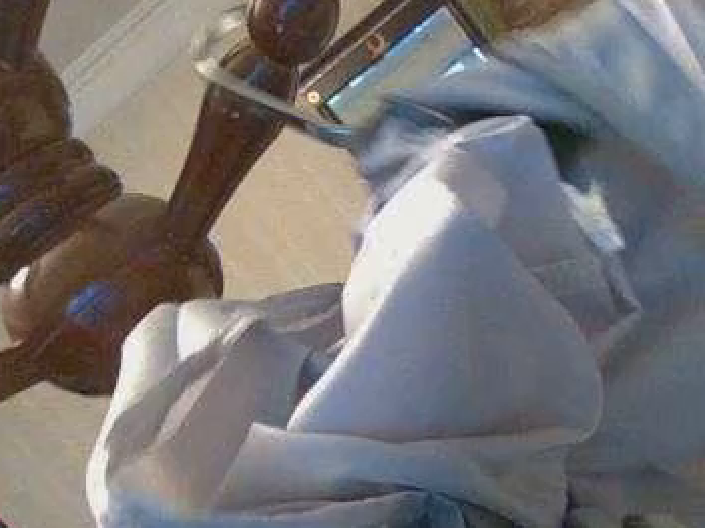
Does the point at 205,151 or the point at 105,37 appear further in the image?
the point at 105,37

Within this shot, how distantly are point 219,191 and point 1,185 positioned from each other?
0.275 feet

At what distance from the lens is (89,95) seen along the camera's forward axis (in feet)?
11.35

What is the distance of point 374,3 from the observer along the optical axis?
3273 mm

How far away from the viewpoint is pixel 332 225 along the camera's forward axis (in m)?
3.41

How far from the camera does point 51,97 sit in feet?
1.10

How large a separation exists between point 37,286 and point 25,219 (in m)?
0.03

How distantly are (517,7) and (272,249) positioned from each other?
142.0 cm

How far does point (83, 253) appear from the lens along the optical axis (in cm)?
31.3

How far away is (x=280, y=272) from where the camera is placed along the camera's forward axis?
11.393 feet

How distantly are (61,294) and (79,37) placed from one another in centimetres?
314.5

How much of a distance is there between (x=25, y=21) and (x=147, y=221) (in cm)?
8.6

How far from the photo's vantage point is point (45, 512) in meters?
3.77

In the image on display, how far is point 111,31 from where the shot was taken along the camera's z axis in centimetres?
335.1

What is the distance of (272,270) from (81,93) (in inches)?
41.65

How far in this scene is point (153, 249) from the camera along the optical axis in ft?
1.03

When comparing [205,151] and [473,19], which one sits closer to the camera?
[205,151]

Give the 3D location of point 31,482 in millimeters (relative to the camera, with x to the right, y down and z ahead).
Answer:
(-1499, 1028, 3759)

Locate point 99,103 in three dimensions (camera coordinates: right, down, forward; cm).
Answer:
(-105.2, -66.6, 346.4)

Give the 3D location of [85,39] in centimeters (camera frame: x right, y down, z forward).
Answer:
(-103.0, -86.8, 323.3)
